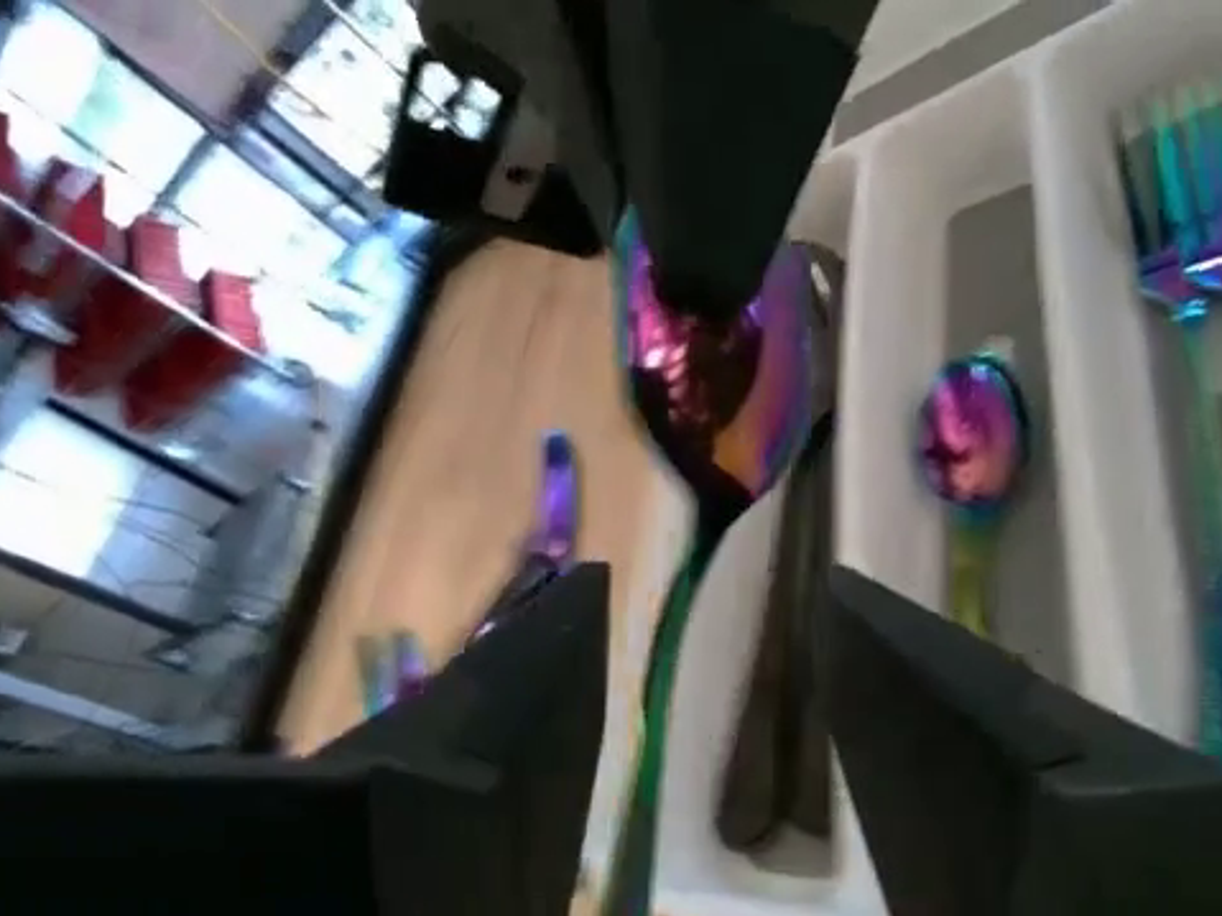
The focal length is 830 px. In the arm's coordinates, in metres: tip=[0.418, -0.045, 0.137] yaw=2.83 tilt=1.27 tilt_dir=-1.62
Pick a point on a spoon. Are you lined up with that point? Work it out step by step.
Spoon: pixel (710, 384)
Going straight down, the gripper lands at: (1065, 890)
Error right in the picture ≈ 0.019 m (as if seen from straight overhead; perspective puts the point's pixel left of the landing spot)
Error up in the picture ≈ 0.010 m
Picture right, in the arm's axes = (cos(yaw), sin(yaw)) = (cos(2.83), sin(2.83)) = (-0.952, 0.307)
Picture up, in the arm's axes = (-sin(yaw), cos(yaw)) = (-0.307, -0.952)
Move = error right · picture right + error up · picture up = 0.019 · (-0.952, 0.307) + 0.010 · (-0.307, -0.952) = (-0.021, -0.004) m
New position = tip + move = (0.418, -0.045) + (-0.021, -0.004) = (0.397, -0.049) m
Length of the move = √((-0.021)² + (-0.004)²) = 0.021 m
Lined up (within 0.02 m)? 0.021 ≥ 0.02, so no
